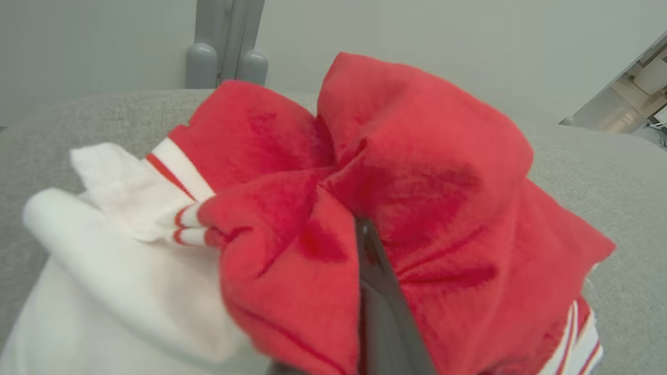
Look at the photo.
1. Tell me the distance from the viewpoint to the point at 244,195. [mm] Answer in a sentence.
It's roughly 99mm from the lens.
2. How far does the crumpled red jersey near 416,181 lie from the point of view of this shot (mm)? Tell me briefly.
Close to 87mm.
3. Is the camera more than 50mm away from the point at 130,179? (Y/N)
Y.
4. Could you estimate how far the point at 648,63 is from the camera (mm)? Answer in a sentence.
Its depth is about 3131mm.
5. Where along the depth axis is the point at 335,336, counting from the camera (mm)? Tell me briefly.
62mm or so.
